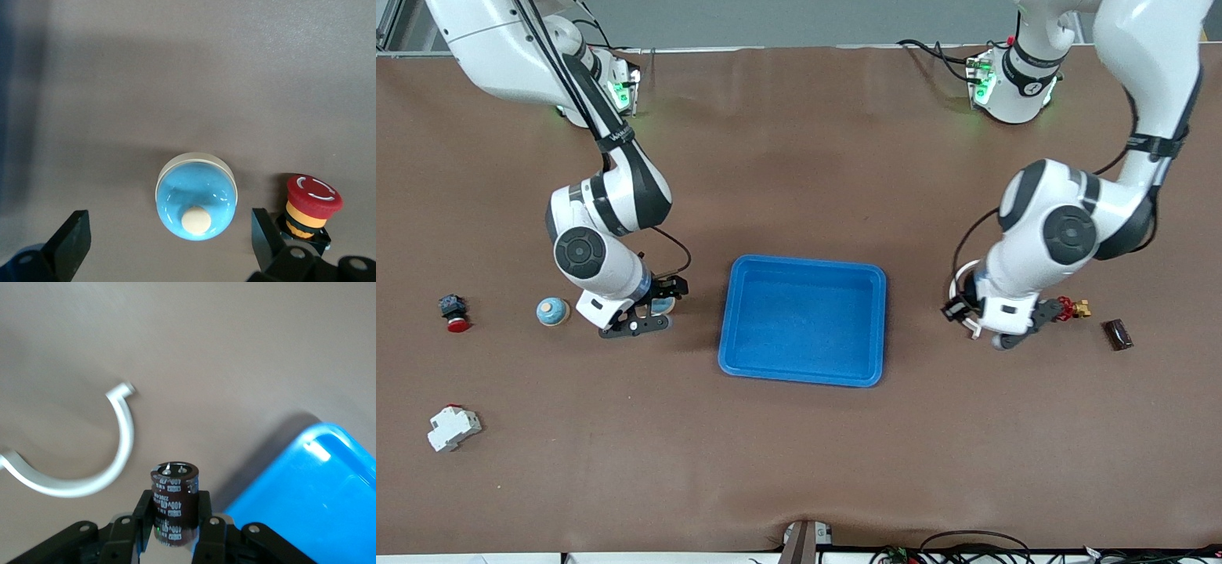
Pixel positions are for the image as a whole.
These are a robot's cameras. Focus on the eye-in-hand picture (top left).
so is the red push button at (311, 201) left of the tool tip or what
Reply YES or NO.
NO
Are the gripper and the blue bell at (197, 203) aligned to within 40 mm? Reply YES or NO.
YES
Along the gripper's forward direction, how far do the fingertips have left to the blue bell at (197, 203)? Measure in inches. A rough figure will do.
Around 1 in forward.
